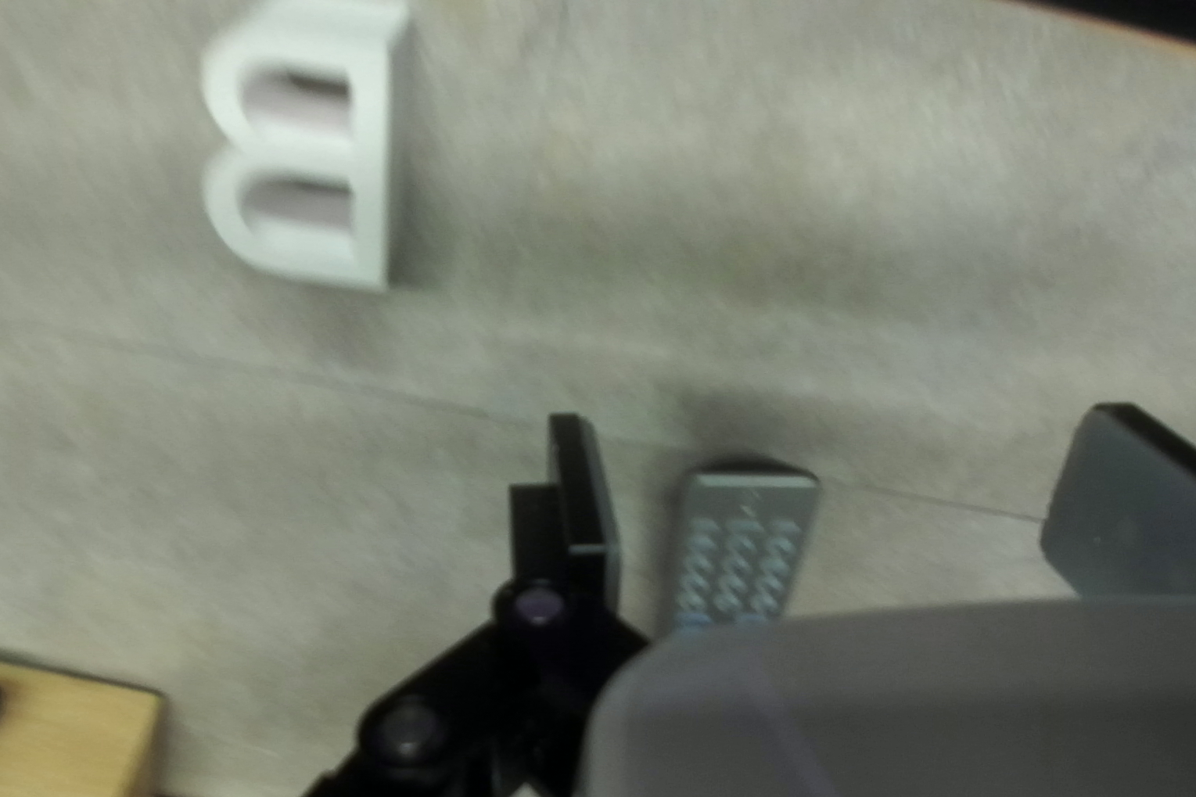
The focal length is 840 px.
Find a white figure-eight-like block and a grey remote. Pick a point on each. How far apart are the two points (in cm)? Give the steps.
White figure-eight-like block: pixel (300, 69), depth: about 20.9 cm
Grey remote: pixel (748, 503), depth: about 30.6 cm
Offset across the image: about 18.0 cm
Depth offset = 30.6 - 20.9 = 9.7 cm
Total distance = sqrt(offset across the image^2 + depth offset^2) = sqrt(18.0^2 + 9.7^2) = 20.4 cm
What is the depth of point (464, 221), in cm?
26.8
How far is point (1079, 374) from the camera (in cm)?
29.4
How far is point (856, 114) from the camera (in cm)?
24.0
